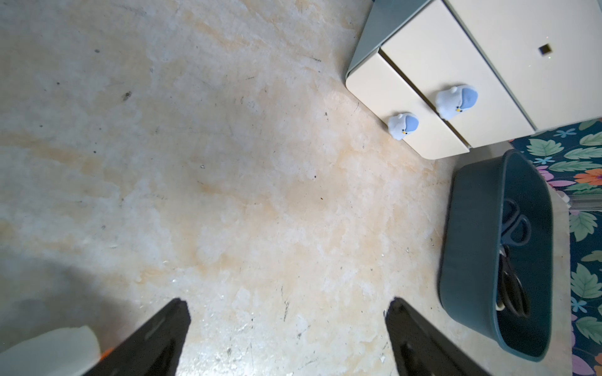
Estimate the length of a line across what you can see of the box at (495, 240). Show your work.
Real span ≈ 21.0 cm
Endpoints: (493, 339), (498, 157)
Span in the image = √((498 − 493)² + (339 − 157)²) = 182 px
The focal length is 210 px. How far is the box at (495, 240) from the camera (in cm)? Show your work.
Depth = focal length × real span / span in the image = 210 × 21.0 / 182 = 24.2 cm
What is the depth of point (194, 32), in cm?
18.2
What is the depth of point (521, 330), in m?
0.283
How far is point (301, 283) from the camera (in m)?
0.204
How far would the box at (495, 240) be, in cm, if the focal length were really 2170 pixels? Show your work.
Depth = focal length × real span / span in the image = 2170 × 21.0 / 182 = 250.4 cm
